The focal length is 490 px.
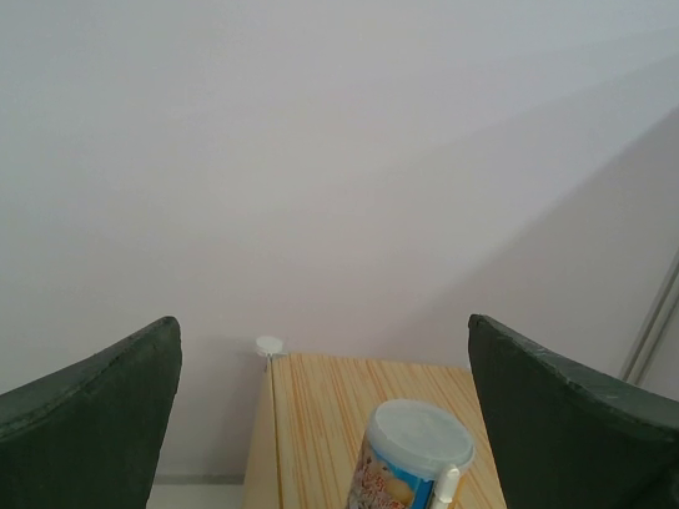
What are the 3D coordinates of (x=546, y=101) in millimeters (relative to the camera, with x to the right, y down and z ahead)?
(303, -224, 720)

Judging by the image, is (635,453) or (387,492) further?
(387,492)

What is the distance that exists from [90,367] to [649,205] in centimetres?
93.9

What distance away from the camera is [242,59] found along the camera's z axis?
1.985 feet

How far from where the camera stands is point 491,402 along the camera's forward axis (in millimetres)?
130

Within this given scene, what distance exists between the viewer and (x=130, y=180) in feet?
2.041

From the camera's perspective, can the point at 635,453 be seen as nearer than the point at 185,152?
Yes

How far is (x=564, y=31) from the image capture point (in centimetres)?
69.1

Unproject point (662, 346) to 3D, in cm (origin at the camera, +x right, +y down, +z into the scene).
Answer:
(60.6, 17.3, 91.0)

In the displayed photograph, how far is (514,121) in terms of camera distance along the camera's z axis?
72.0cm

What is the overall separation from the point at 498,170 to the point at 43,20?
622mm

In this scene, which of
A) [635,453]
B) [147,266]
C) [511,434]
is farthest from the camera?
[147,266]

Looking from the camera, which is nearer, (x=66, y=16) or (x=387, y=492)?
(x=387, y=492)

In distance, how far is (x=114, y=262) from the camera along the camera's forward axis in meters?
0.653

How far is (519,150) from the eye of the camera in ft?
2.420

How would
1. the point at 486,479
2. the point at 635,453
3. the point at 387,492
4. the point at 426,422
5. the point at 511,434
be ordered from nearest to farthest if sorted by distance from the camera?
1. the point at 635,453
2. the point at 511,434
3. the point at 387,492
4. the point at 426,422
5. the point at 486,479

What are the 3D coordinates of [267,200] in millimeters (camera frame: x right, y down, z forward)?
(-99, -75, 673)

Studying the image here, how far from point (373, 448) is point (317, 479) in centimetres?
18.4

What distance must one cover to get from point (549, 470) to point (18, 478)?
0.094m

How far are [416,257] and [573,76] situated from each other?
1.142ft

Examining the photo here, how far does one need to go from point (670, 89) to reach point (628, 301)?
1.207ft

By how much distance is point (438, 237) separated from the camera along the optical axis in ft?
2.483

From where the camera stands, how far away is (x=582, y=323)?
2.909 ft
